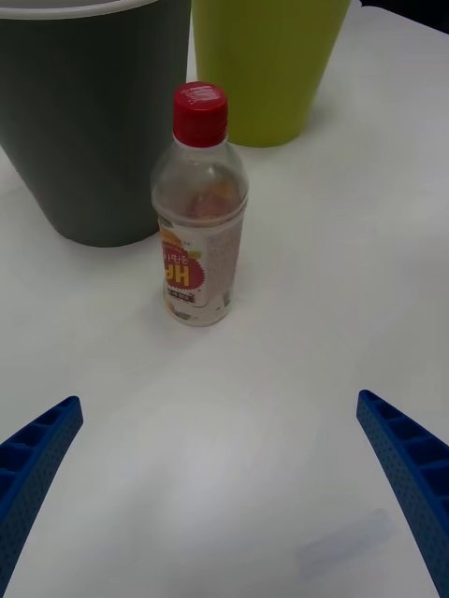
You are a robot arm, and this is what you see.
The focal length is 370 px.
- The surface at <298, 260> is it farther from camera than the surface at <362, 447>? Yes or no?
- Yes
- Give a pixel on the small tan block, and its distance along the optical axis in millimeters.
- Small tan block not found
- Looking at this photo, what's the depth of the bottle?
- 234 millimeters
- How far back from the lens is the surface at <398, 278>?
- 400 millimeters
